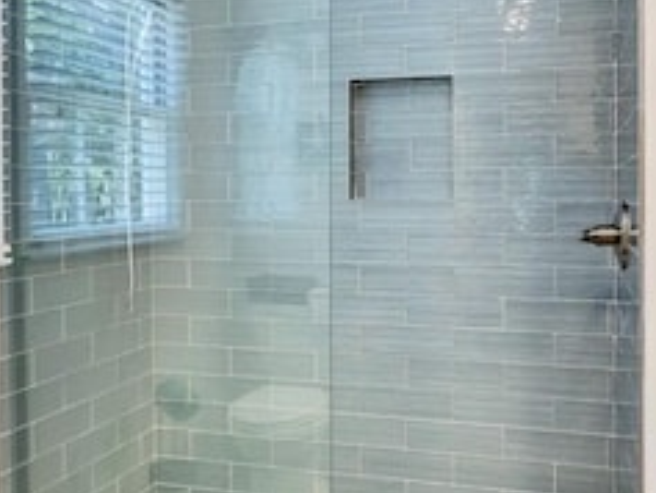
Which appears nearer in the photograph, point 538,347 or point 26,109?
point 26,109

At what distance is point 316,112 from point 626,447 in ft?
4.35

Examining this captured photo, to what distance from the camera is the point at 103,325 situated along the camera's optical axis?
2704mm

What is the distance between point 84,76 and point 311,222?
0.84 meters

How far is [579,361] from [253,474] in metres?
1.13

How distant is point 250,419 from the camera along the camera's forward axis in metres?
2.63

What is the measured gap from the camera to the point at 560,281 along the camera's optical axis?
2.86 meters

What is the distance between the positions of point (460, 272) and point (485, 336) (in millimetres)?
230

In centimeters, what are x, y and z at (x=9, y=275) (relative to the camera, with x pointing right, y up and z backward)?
(-91, -8, -237)

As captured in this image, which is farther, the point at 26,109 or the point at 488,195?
the point at 488,195

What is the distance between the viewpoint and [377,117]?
297 cm

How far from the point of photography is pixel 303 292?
256cm

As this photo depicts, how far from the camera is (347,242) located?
3007mm

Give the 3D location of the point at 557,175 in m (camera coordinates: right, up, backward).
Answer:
(0.75, 0.23, -2.83)

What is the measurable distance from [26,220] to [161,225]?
0.44m

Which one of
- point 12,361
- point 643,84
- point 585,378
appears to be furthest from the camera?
point 585,378

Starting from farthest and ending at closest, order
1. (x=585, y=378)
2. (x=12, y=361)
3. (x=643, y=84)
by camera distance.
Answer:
1. (x=585, y=378)
2. (x=12, y=361)
3. (x=643, y=84)

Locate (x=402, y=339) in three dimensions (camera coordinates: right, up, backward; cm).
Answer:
(25, -32, -300)

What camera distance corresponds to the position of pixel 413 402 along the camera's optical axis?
118 inches

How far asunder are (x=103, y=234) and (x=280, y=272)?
1.95 feet

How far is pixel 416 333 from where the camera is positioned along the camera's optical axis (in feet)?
9.82

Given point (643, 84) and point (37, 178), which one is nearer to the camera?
point (643, 84)

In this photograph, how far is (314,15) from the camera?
247 centimetres
